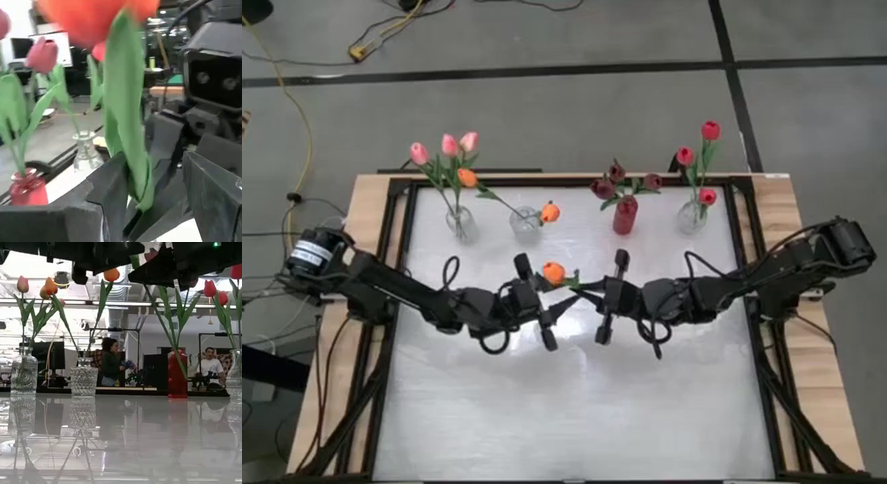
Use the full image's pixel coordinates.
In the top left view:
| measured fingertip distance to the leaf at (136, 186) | 1.7 cm |
